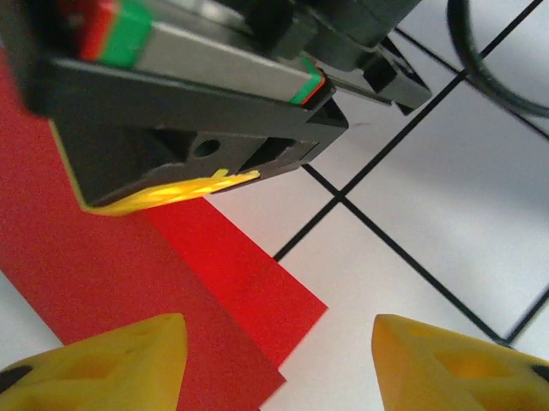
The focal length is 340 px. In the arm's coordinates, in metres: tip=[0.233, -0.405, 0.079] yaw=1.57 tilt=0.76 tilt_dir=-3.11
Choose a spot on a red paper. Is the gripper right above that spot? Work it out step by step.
Red paper: pixel (94, 274)
Where the gripper would land: (280, 323)
Offset right in the picture ≈ -0.094 m
Offset up in the picture ≈ 0.023 m
Picture right, in the arm's axes = (cos(yaw), sin(yaw)) = (cos(1.57), sin(1.57)) = (0.001, 1.000)
Picture up, in the arm's axes = (-sin(yaw), cos(yaw)) = (-1.000, 0.001)
Move = offset right × picture right + offset up × picture up = -0.094 × (0.001, 1.000) + 0.023 × (-1.000, 0.001) = (-0.023, -0.094) m
Target = tip + move = (0.233, -0.405) + (-0.023, -0.094) = (0.210, -0.499) m
Length of the move = √((-0.023)² + (-0.094)²) = 0.097 m
Lined up (within 0.02 m)? 0.097 ≥ 0.02, so no
